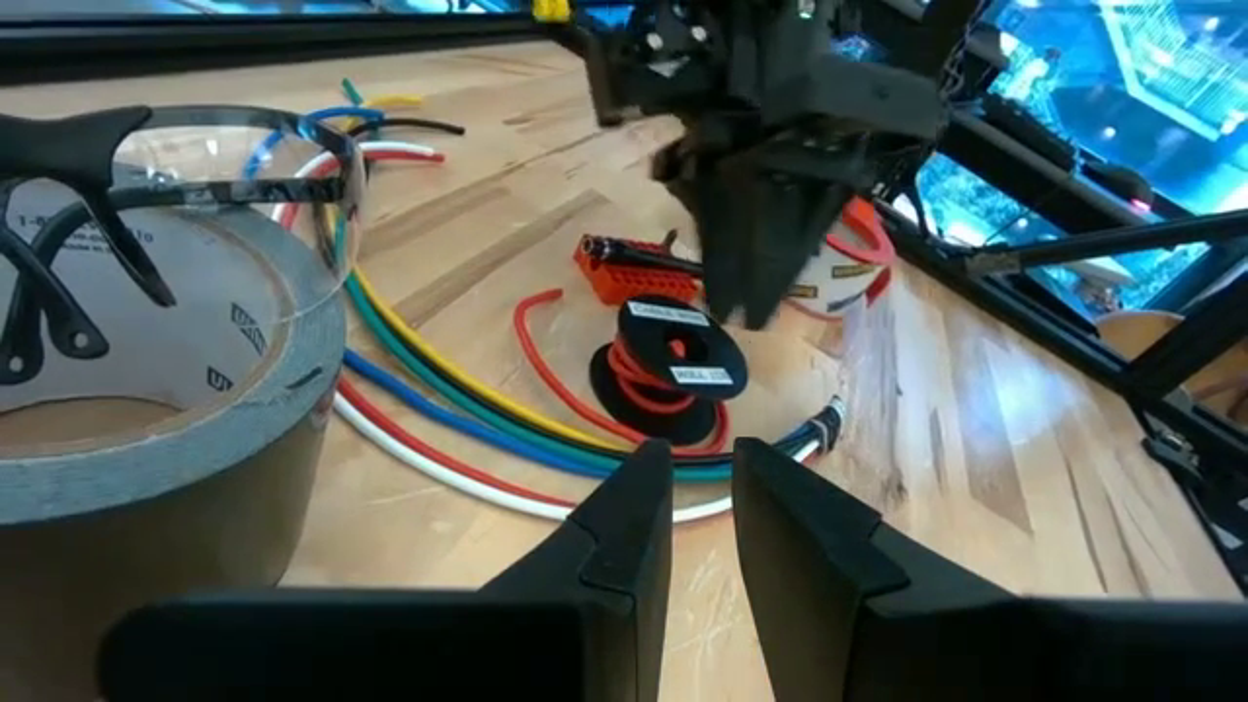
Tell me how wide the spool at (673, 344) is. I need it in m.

0.052 metres

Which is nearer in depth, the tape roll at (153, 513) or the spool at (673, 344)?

the tape roll

